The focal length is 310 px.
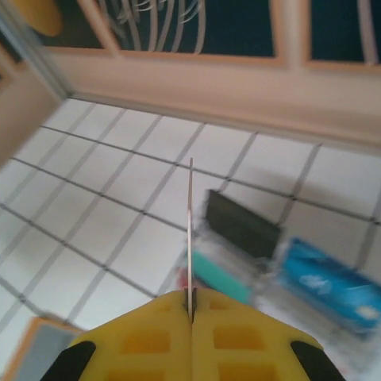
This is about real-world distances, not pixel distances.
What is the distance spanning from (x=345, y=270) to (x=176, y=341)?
0.747ft

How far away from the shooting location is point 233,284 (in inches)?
12.23

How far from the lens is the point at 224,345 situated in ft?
0.228

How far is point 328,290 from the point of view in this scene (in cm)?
26.0

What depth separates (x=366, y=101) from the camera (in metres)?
0.398

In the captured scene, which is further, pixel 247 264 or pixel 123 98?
pixel 123 98

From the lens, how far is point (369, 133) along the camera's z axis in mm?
431

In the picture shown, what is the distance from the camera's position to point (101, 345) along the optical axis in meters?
0.061

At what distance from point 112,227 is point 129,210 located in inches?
1.48

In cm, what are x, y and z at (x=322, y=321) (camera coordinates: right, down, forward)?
(11.2, 11.1, 26.4)

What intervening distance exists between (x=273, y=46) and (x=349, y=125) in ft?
0.500

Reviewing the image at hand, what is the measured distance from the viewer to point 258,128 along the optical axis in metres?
0.513

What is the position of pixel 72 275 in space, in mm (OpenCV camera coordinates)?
(-176, 127, 460)

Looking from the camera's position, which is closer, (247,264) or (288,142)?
(247,264)

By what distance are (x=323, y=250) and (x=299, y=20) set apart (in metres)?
0.271

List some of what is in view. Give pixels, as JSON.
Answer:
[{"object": "credit card", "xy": [191, 230]}]

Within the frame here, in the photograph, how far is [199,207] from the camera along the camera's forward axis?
460mm

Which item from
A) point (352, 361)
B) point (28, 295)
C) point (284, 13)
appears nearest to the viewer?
point (352, 361)
